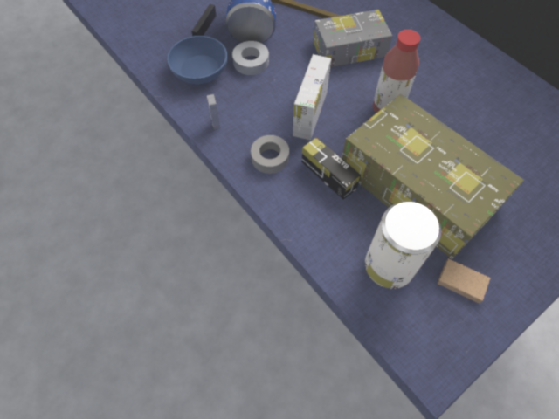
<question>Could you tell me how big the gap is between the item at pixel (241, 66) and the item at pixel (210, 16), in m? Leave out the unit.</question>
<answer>0.08</answer>
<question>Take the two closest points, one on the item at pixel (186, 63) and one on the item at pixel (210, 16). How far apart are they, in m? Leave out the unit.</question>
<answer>0.02</answer>
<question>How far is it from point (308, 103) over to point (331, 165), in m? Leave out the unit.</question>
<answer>0.09</answer>
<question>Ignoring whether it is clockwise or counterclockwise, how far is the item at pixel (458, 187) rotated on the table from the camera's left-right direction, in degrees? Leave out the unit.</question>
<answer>46</answer>
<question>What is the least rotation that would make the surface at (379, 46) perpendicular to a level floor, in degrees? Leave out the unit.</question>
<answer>0</answer>
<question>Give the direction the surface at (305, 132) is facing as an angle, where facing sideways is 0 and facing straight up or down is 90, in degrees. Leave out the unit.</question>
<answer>0</answer>
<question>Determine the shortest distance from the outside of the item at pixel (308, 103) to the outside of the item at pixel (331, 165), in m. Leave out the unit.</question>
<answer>0.02</answer>
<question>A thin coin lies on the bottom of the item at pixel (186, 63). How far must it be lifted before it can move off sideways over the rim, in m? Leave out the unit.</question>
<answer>0.03</answer>
